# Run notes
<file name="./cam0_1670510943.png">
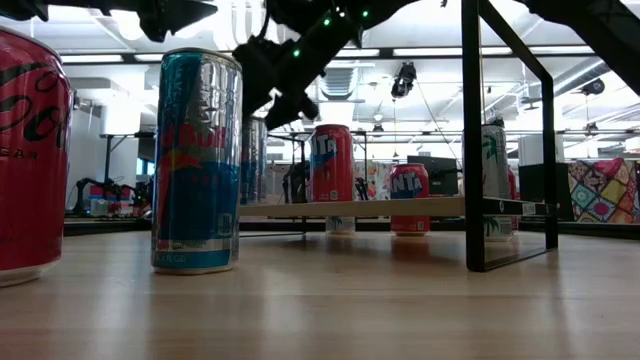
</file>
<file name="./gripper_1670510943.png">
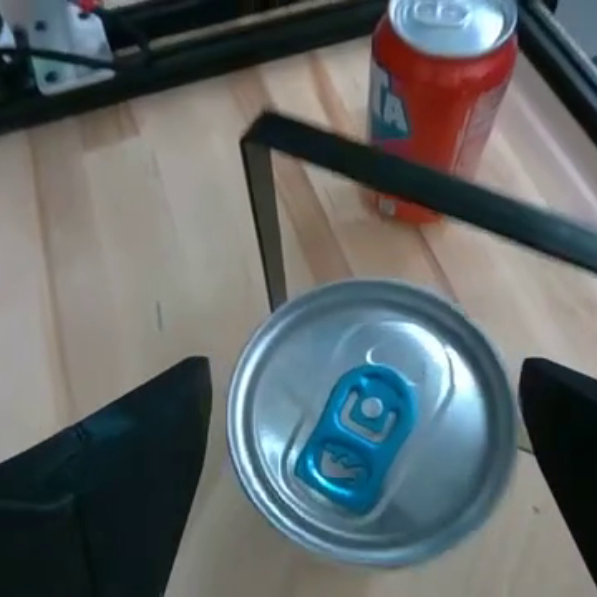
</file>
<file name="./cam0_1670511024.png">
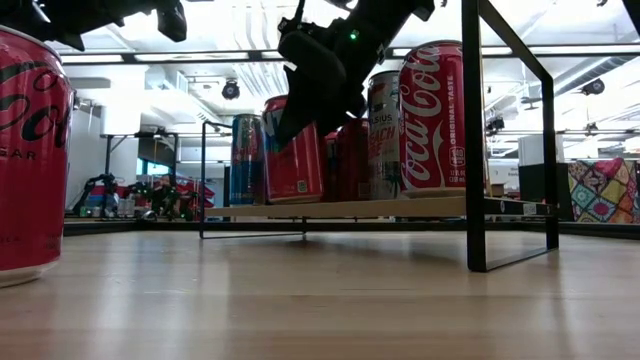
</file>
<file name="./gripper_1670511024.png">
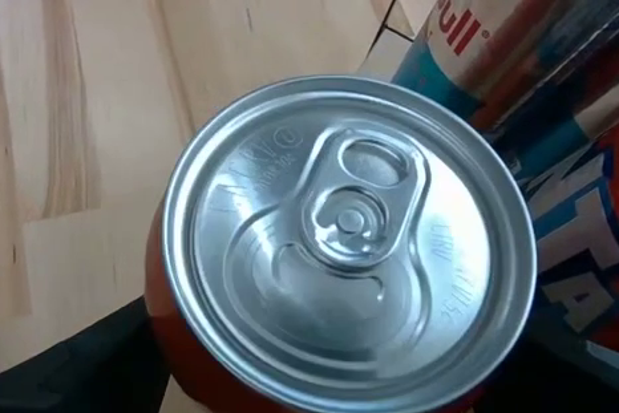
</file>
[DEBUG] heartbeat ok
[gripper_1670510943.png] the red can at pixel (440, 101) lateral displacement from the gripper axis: Right by 3.9 centimetres
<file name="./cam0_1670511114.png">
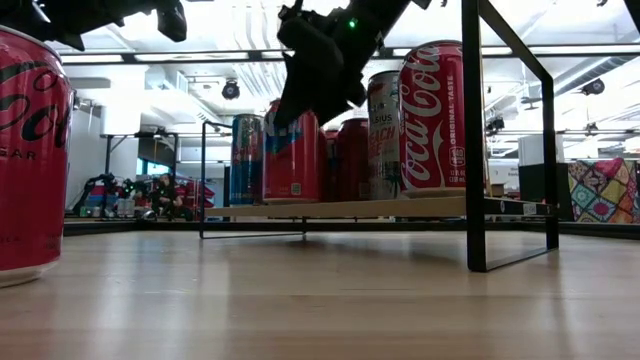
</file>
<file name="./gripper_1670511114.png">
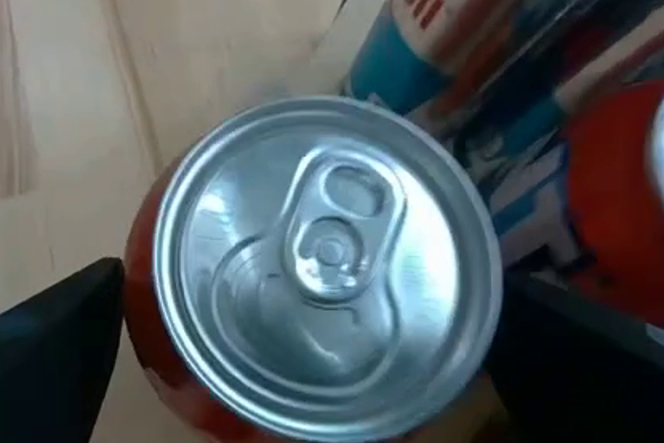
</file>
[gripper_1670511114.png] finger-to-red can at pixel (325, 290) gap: 3.0 centimetres
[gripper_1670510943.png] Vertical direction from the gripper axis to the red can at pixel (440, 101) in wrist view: Up
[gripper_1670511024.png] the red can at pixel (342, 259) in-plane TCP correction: Right by 0.0 centimetres, then up by 2.7 centimetres
